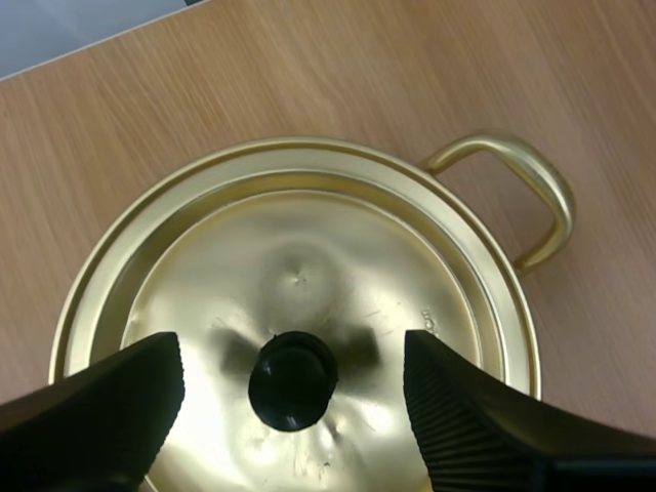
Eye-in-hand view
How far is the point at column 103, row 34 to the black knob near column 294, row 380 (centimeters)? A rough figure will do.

Approximately 25 centimeters.

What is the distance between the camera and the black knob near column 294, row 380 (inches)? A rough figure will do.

It's about 4 inches away.

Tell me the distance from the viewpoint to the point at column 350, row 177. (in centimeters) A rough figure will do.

15 centimeters from the camera.

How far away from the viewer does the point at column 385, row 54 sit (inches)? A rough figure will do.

It's roughly 9 inches from the lens.

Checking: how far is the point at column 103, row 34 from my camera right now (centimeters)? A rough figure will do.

24 centimeters.

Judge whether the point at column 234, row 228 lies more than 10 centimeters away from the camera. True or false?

True.

